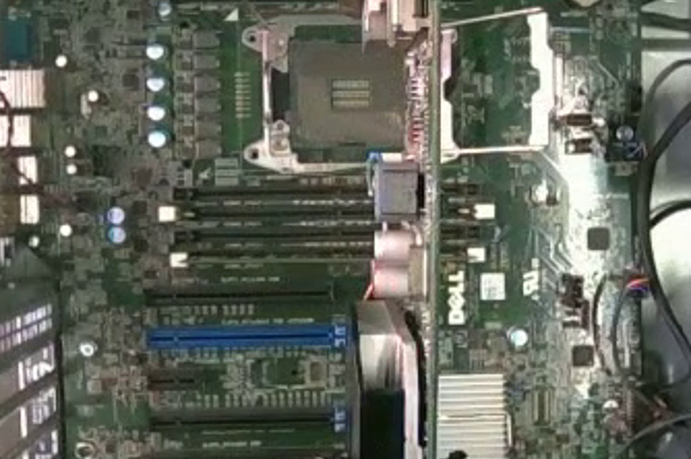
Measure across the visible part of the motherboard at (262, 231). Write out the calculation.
True span ≈ 29.2 cm
Endpoints: (21, 240), (627, 219)
Span in the image = √((627 − 21)² + (240 − 219)²) = 606 px
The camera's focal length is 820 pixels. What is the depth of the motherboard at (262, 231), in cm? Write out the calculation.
Distance from the camera = focal length × true span / span in the image = 820 × 29.2 / 606 = 39.5 cm
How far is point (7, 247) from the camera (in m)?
0.369
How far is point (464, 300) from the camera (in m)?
0.401
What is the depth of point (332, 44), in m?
0.390
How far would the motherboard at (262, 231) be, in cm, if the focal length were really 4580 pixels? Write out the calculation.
Distance from the camera = focal length × true span / span in the image = 4580 × 29.2 / 606 = 220.7 cm
